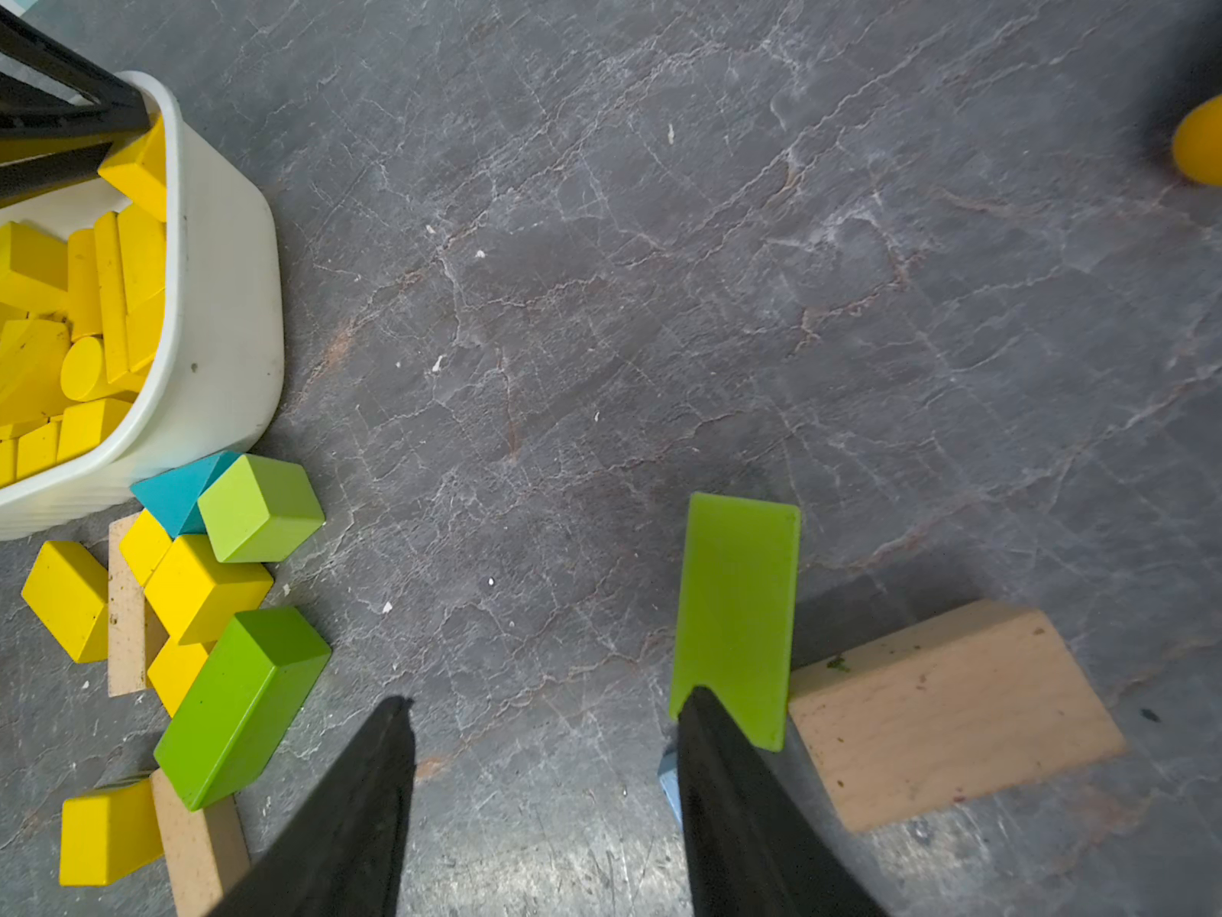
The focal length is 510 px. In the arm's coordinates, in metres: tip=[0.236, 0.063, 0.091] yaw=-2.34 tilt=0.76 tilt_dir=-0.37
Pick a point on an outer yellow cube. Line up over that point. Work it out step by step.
Outer yellow cube: pixel (106, 829)
Spot straight below the gripper: (629, 663)
Offset right in the picture: about -0.203 m
Offset up in the picture: about -0.066 m
Picture right, in the arm's axes = (cos(yaw), sin(yaw)) = (cos(-2.34), sin(-2.34)) = (-0.696, -0.718)
Picture up, in the arm's axes = (-sin(yaw), cos(yaw)) = (0.718, -0.696)
Move = offset right * picture right + offset up * picture up = -0.203 * (-0.696, -0.718) + (-0.066) * (0.718, -0.696) = (0.094, 0.192) m
Target = tip + move = (0.236, 0.063) + (0.094, 0.192) = (0.330, 0.255) m
Length of the move = sqrt(0.094^2 + 0.192^2) = 0.214 m
Already lined up (within 0.02 m)? 0.214 >= 0.02, so no
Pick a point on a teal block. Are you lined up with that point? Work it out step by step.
Teal block: pixel (181, 490)
Spot straight below the gripper: (629, 663)
Offset right in the picture: about -0.182 m
Offset up in the picture: about 0.058 m
Picture right, in the arm's axes = (cos(yaw), sin(yaw)) = (cos(-2.34), sin(-2.34)) = (-0.696, -0.718)
Picture up, in the arm's axes = (-sin(yaw), cos(yaw)) = (0.718, -0.696)
Move = offset right * picture right + offset up * picture up = -0.182 * (-0.696, -0.718) + 0.058 * (0.718, -0.696) = (0.168, 0.090) m
Target = tip + move = (0.236, 0.063) + (0.168, 0.090) = (0.404, 0.153) m
Length of the move = sqrt(0.168^2 + 0.090^2) = 0.191 m
Lined up (within 0.02 m)? 0.191 >= 0.02, so no
